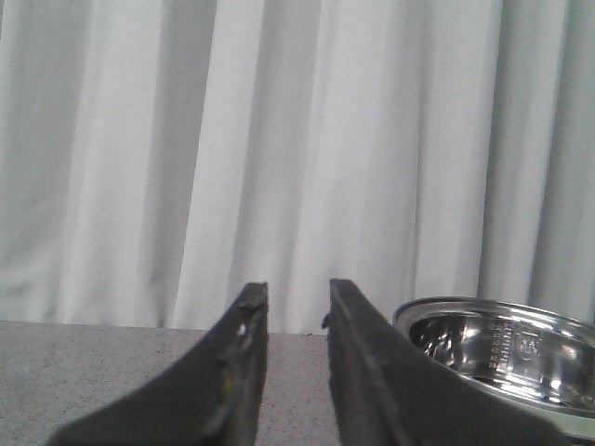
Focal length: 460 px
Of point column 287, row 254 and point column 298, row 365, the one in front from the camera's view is point column 298, row 365.
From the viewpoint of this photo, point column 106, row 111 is 66.7 centimetres away.
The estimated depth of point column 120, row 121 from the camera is 66.9 centimetres.
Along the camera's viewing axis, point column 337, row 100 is 68.5 centimetres out.
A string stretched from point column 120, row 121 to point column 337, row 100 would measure 31.9 centimetres.
